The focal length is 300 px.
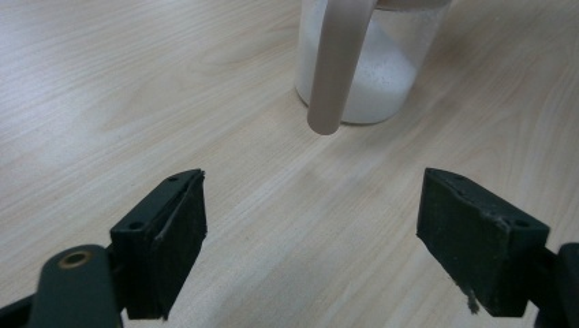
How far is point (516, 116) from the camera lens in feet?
0.697

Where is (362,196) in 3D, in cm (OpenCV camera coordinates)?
(4.0, 1.7, 16.2)

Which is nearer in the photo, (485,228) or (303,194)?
(485,228)

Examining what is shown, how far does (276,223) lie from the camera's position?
0.149 m

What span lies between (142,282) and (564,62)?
35.9 cm

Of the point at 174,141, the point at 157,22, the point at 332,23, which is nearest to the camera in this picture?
the point at 332,23

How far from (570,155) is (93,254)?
25.9 centimetres

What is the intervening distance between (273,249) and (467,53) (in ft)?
0.812

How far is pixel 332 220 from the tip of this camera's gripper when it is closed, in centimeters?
4.5

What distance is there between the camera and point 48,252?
13.2 centimetres

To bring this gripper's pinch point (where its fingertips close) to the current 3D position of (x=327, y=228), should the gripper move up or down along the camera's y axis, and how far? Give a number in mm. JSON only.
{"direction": "down", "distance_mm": 25}

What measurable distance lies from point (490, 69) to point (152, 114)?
269mm

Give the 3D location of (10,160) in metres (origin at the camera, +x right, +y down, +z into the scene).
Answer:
(-0.153, -0.002, 0.161)

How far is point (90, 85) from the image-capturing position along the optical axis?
0.204 meters

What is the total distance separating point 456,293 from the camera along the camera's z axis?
0.436ft

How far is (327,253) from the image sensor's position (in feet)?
0.462

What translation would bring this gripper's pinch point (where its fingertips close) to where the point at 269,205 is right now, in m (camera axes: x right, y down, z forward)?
(-0.020, 0.014, 0.041)

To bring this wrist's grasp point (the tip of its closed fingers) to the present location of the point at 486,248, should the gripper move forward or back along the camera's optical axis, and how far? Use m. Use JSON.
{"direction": "back", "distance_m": 0.044}

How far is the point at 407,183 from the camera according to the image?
0.169 m

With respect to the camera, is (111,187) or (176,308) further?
(111,187)

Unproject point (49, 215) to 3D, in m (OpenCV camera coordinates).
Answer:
(-0.117, 0.025, 0.143)

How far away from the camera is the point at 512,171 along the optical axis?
18.0 centimetres

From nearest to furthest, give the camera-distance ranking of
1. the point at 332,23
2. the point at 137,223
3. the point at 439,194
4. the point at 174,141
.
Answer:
the point at 137,223 < the point at 439,194 < the point at 332,23 < the point at 174,141

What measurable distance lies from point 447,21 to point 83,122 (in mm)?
328

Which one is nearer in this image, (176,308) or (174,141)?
(176,308)

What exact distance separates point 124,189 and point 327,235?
0.107 meters

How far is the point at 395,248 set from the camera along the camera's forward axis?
14.5 centimetres
